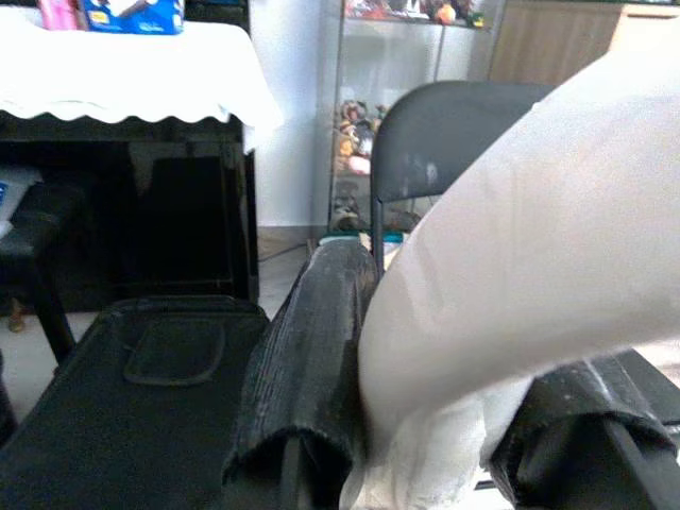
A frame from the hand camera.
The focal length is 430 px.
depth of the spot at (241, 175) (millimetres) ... 859
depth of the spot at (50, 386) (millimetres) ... 750
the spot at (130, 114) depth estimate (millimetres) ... 650
